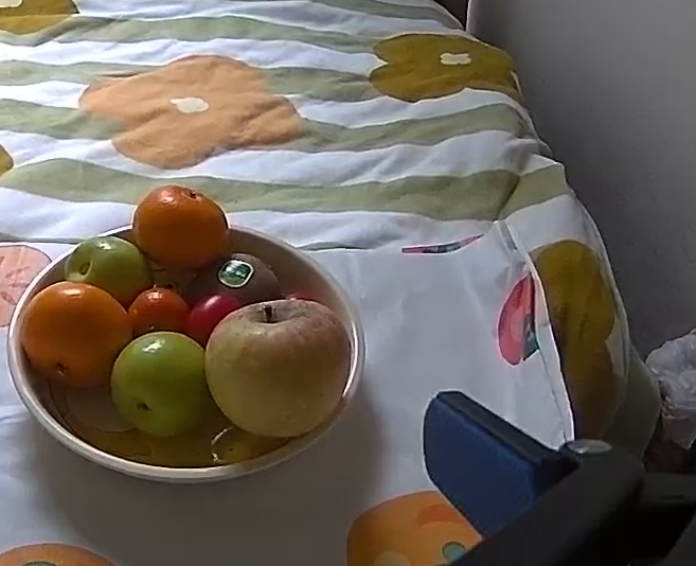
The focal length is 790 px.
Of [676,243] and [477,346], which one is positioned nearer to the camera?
[477,346]

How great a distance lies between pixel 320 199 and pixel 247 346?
1.802 ft

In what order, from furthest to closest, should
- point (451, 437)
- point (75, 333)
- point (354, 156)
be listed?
1. point (354, 156)
2. point (75, 333)
3. point (451, 437)

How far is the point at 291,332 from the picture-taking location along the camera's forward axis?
1.226 feet

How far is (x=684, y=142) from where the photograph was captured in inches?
39.14

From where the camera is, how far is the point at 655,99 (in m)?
1.046

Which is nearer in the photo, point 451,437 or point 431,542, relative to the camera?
point 451,437

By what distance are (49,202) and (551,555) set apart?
0.829m

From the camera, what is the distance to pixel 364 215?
2.893 ft

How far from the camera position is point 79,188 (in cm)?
84.9

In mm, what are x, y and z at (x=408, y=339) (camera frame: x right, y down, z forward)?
(39, 36, 506)

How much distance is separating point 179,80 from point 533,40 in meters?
0.666

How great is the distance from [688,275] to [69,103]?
0.867m

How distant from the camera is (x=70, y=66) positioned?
3.463 feet

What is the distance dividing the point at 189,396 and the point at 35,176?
1.853 ft

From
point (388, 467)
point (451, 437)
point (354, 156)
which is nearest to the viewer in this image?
point (451, 437)

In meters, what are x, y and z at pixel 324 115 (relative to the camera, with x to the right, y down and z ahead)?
(-0.028, -0.225, 1.049)

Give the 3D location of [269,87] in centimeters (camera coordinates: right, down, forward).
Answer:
(-10.6, -27.3, 107.9)

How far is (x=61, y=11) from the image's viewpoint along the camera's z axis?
1172 millimetres

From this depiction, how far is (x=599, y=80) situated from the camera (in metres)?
1.178

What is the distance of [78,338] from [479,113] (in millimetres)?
754

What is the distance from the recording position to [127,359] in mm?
394
